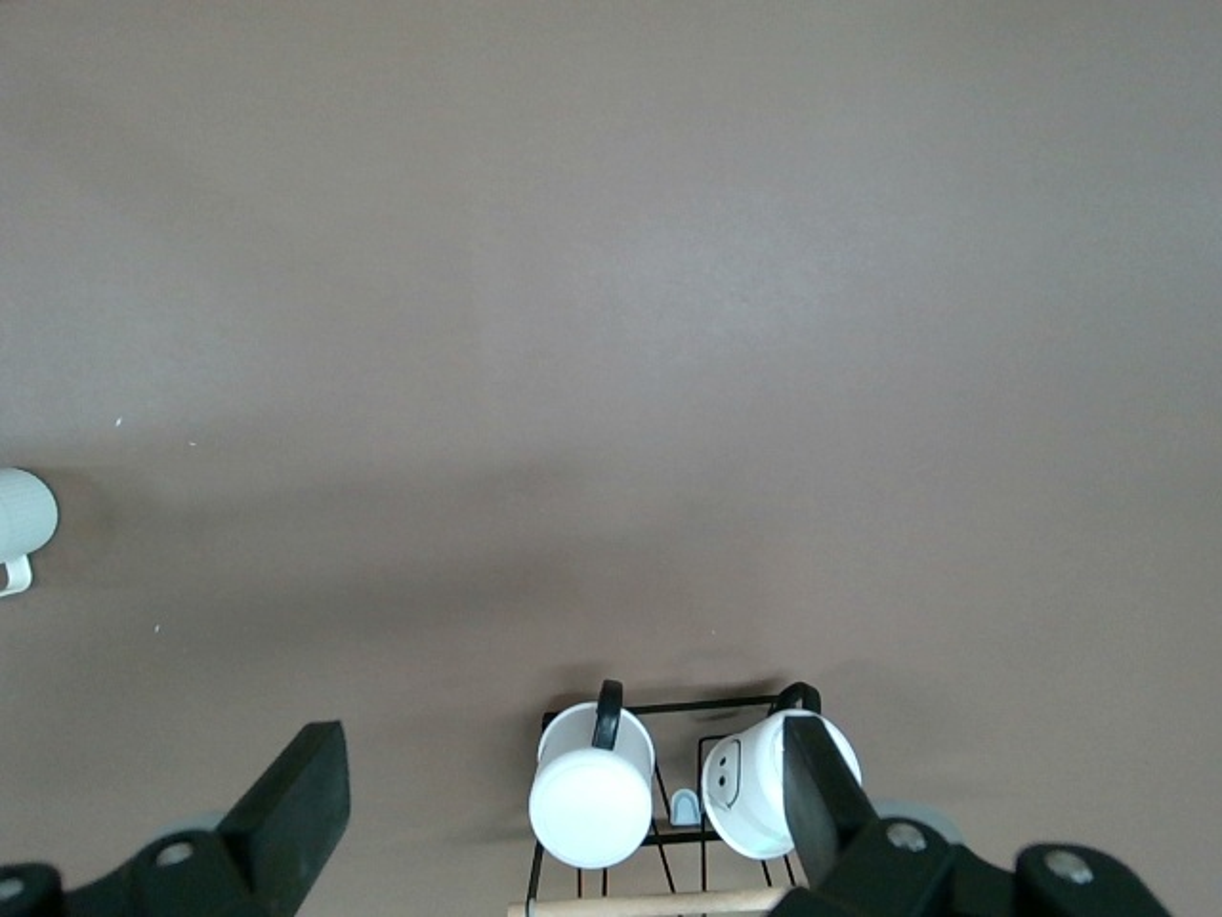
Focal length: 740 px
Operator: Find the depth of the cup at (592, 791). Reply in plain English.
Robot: I'd estimate 0.511 meters.
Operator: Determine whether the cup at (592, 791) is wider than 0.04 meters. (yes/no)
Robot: yes
